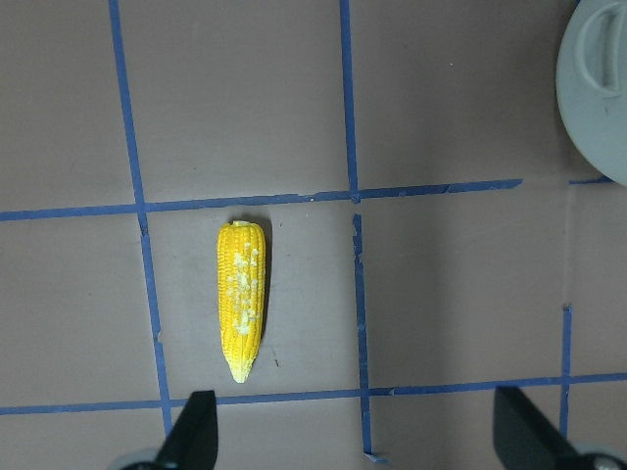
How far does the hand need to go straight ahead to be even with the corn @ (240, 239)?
Around 31.0 centimetres
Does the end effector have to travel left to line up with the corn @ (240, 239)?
Yes
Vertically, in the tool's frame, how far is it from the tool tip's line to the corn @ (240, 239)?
2.0 centimetres up
